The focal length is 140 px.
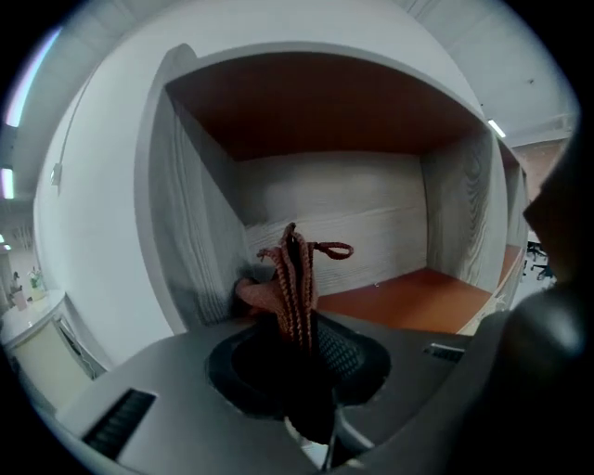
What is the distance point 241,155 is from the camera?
0.14 metres

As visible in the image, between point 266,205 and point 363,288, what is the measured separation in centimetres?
18.2

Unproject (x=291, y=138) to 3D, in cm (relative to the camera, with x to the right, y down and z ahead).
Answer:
(-0.6, -10.5, 13.1)

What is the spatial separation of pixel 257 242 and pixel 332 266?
0.351ft

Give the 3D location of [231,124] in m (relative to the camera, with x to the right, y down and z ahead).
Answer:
(-0.054, -0.093, 0.091)

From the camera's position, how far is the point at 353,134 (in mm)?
129

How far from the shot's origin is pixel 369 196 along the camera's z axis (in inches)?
7.19

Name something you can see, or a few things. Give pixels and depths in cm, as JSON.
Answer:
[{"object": "cloth", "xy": [291, 277], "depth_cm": 9.1}]

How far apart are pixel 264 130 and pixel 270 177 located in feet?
0.20

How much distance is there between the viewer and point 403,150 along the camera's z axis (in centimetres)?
16.4

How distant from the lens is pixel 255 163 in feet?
0.53

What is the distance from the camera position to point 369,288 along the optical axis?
0.618 feet

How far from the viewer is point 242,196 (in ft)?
0.54

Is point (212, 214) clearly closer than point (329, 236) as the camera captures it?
Yes

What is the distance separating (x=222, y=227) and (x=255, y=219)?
0.06 meters

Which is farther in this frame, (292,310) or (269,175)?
(269,175)

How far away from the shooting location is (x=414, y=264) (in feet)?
0.66

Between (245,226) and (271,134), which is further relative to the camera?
(245,226)
